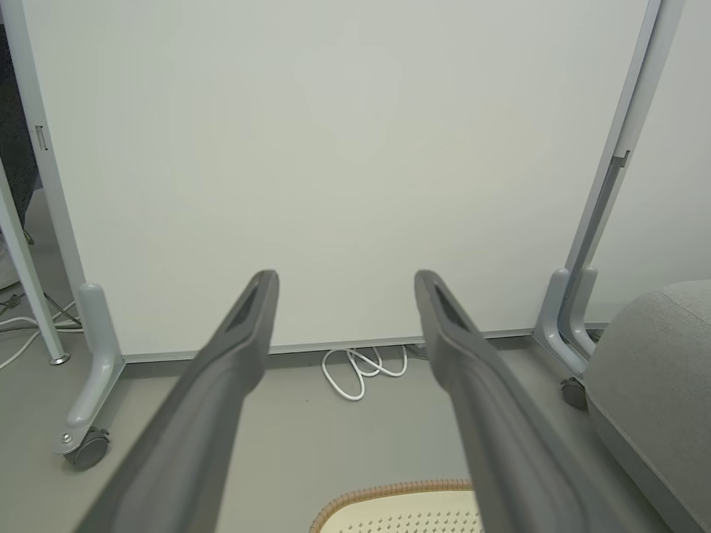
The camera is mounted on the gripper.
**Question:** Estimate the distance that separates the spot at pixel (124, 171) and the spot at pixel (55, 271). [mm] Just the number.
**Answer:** 692

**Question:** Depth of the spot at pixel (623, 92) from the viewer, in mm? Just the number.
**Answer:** 627

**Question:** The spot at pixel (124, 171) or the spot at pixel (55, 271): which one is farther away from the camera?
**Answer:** spot at pixel (55, 271)

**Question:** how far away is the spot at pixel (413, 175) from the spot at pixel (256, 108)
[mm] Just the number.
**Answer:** 280

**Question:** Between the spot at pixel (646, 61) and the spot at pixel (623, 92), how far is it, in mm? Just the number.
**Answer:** 67

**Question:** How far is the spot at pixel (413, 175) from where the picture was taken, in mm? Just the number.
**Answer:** 634

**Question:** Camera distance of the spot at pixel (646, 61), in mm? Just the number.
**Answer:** 613

